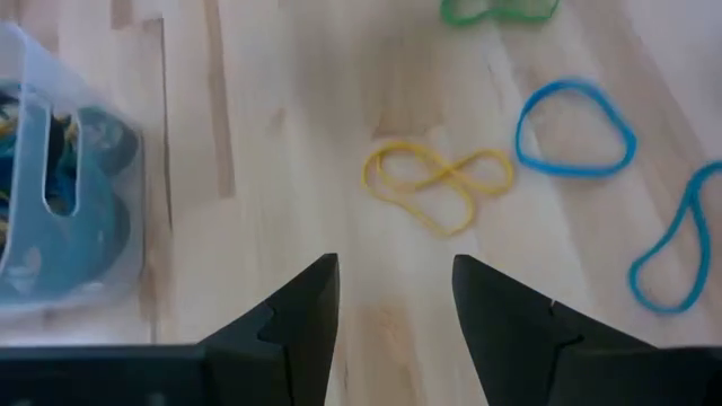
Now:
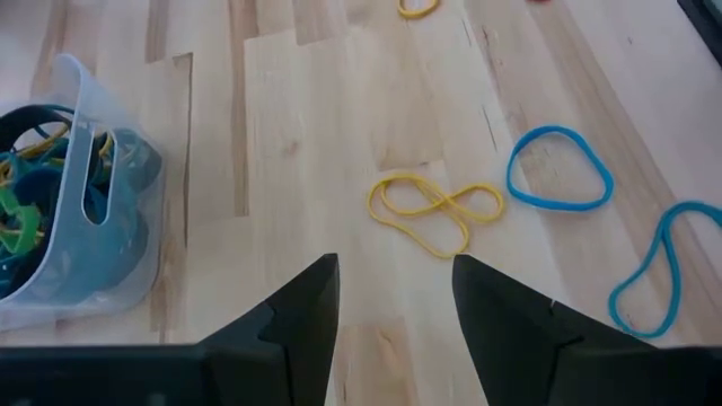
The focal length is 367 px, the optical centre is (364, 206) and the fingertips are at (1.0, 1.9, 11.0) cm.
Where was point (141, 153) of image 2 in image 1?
[113, 132]
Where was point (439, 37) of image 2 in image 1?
out of view
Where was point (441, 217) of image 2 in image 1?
[443, 189]
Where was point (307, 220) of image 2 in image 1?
[298, 199]
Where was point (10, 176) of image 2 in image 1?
out of view
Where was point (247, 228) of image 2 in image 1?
[235, 210]
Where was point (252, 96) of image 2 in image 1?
[231, 62]
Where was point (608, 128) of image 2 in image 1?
[631, 79]
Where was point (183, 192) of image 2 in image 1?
[164, 171]
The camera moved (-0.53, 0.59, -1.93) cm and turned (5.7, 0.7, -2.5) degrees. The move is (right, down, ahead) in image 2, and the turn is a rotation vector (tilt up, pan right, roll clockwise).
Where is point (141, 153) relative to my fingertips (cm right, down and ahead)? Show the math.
Match in image 1: (113, 132)
Lens distortion: small
With the camera's turn undone = (113, 132) rotated by (-5.7, -0.7, 2.5) degrees = (113, 158)
Parallax in x = 113 - 141 = -28 px
Pixels from centre = 113 - 364 = -251 px
Depth = (focal length * move right - pixels from centre * move ahead) / parallax = (367 * (-0.53) - (-251) * (-1.93)) / (-28) = (-194.51 - 484.43) / (-28) = -678.94 / (-28) = 24.2 cm
Right of the camera: about -14.9 cm
Down from the camera: about -3.5 cm
From the fingertips = (right, down, depth) - fingertips = (-14.9, -3.5, 24.2) - (1.0, 1.9, 11.0) = (-15.9, -5.4, 13.2) cm
If I closed now, would that point be between the fingertips? no
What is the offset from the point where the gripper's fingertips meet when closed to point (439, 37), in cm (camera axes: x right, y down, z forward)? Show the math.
Match in image 1: out of view, so can't triangulate
Depth by eye: about 27.2 cm
Right of the camera = (x - centre x) * depth / focal length = (439 - 364) * 27.2 / 367 = 5.6 cm
Down from the camera = (y - centre y) * depth / focal length = (37 - 206) * 27.2 / 367 = -12.5 cm
From the fingertips = (right, down, depth) - fingertips = (5.6, -12.5, 27.2) - (1.0, 1.9, 11.0) = (4.6, -14.4, 16.2) cm
If I closed now, would that point be between the fingertips? no
